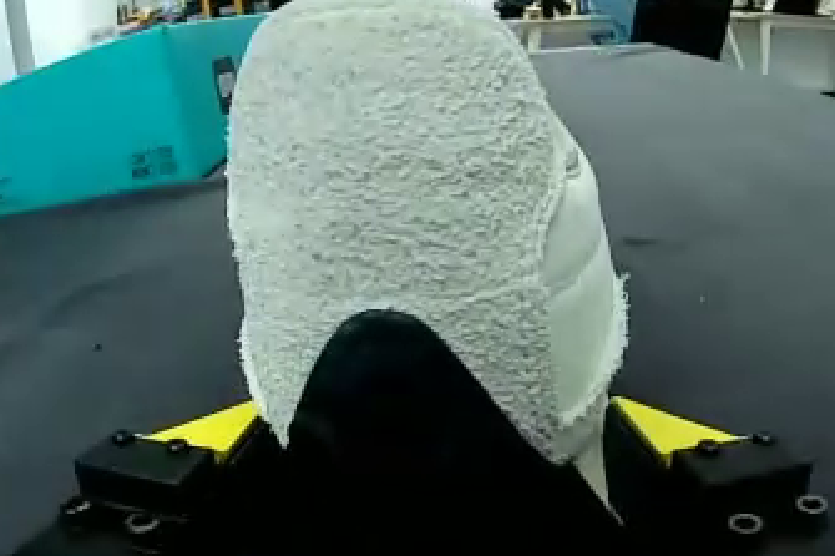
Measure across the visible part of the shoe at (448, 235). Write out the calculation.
True size ≈ 7.1 cm
Endpoints: (227, 206), (608, 256)
Apparent size = √((608 - 227)² + (256 - 206)²) = 384 px
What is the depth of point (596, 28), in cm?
252.8
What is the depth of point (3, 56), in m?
2.286
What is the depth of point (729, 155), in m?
0.329
